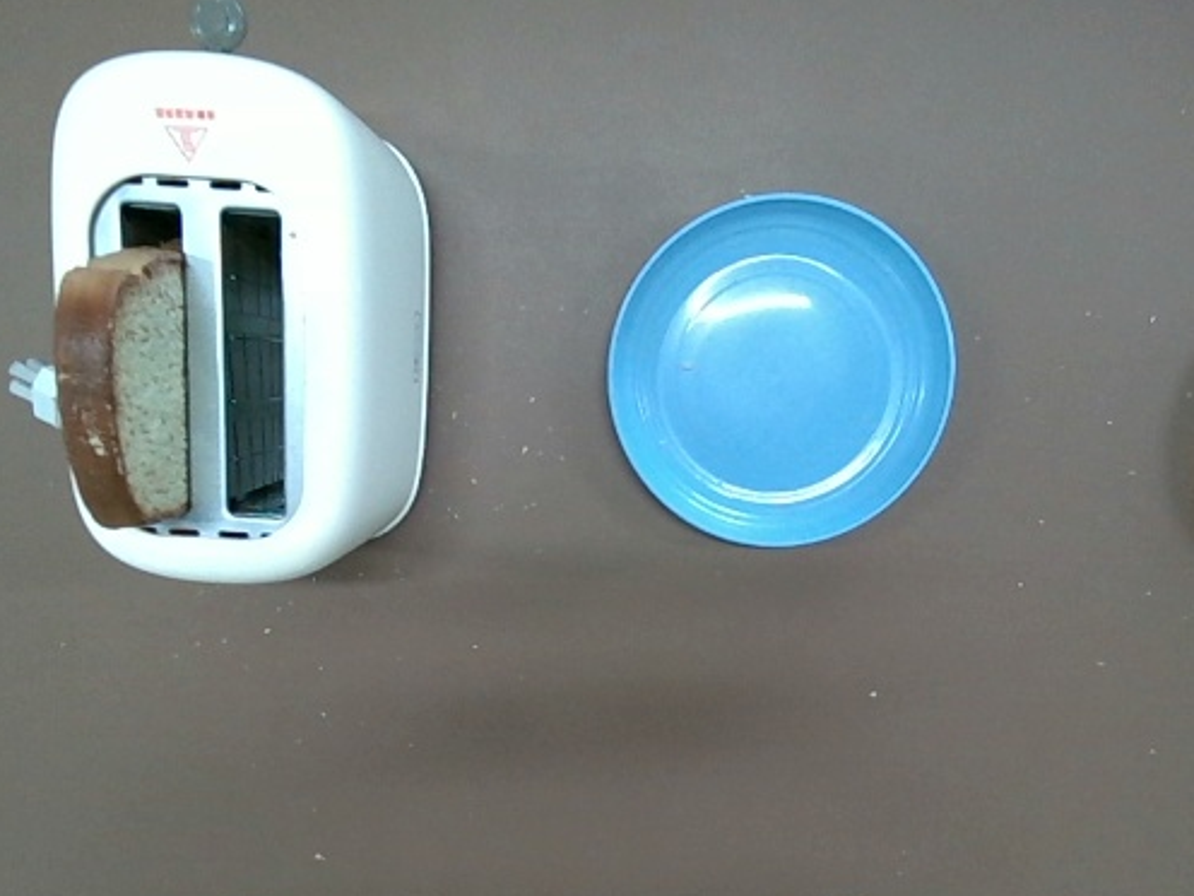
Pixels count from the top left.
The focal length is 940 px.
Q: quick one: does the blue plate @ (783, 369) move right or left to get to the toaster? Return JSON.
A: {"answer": "left"}
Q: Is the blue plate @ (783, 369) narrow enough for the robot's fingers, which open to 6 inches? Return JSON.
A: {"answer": false}
